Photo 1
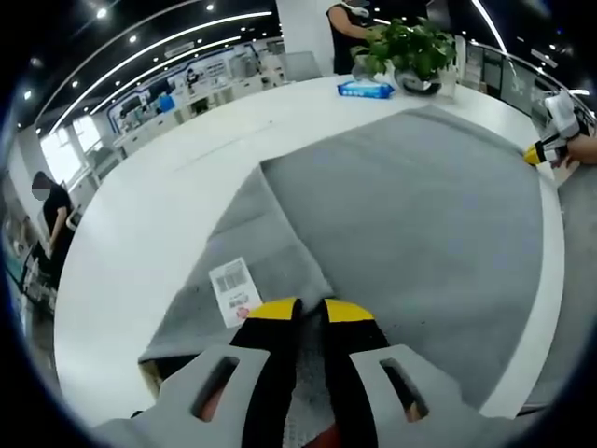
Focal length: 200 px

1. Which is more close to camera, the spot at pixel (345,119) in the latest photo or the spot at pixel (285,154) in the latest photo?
The spot at pixel (285,154) in the latest photo
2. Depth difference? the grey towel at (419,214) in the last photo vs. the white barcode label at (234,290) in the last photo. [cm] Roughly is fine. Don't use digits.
Three centimetres
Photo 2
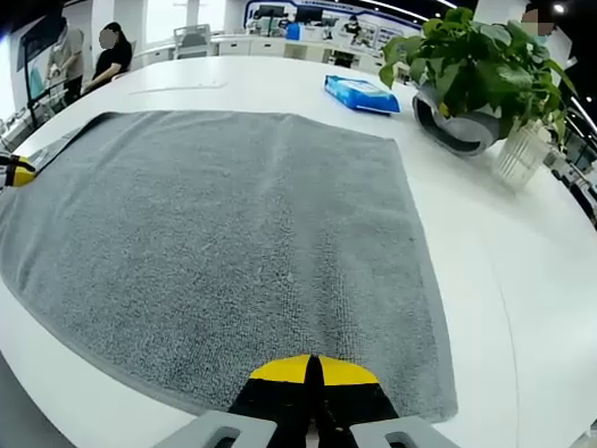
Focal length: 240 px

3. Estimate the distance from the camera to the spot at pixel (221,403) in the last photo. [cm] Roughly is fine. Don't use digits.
Nine centimetres
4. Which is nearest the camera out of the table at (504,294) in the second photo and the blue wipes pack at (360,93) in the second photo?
The table
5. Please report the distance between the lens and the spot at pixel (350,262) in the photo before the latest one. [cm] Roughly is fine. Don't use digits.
Fifteen centimetres
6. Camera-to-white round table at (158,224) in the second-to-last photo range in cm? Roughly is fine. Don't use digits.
Twenty-two centimetres
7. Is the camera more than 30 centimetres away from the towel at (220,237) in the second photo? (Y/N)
N
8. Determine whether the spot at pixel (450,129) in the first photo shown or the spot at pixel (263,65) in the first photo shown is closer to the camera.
The spot at pixel (450,129) in the first photo shown
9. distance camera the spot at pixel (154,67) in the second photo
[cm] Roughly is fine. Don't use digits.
Seventy-six centimetres
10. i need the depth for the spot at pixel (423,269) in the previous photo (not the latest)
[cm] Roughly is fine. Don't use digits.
Thirteen centimetres
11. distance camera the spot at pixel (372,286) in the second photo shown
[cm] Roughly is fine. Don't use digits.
Fifteen centimetres
